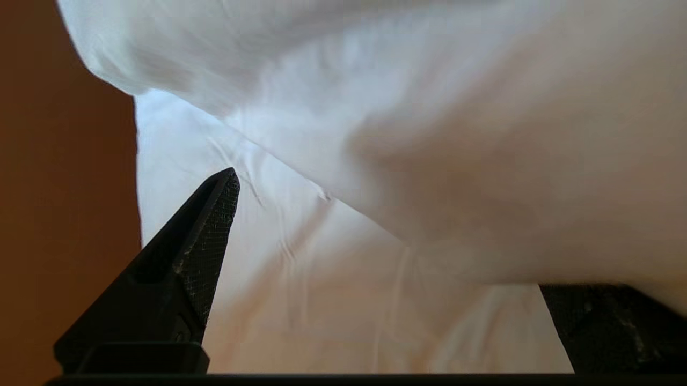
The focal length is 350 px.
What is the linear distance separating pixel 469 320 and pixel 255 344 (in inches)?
6.96

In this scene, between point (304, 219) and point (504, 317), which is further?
point (304, 219)

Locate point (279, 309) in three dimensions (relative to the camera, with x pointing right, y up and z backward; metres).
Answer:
(-0.049, -0.089, -0.262)

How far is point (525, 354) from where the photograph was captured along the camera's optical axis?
163 mm

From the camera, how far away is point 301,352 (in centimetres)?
24.8

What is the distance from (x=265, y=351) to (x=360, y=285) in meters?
0.110

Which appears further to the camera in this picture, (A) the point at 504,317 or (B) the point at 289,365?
(B) the point at 289,365

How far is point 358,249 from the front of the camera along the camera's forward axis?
0.732ft

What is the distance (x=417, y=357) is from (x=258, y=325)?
5.36 inches

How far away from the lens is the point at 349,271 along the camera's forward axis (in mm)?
227

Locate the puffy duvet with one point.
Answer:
(429, 107)

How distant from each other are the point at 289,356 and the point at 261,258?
0.252 feet

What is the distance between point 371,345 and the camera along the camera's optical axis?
215mm

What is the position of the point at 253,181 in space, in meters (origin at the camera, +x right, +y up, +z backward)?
(-0.075, 0.010, -0.282)

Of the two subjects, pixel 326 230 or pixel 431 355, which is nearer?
pixel 431 355

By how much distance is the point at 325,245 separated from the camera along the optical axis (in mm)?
239

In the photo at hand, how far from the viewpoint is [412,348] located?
0.654 feet

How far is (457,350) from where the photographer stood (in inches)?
7.22
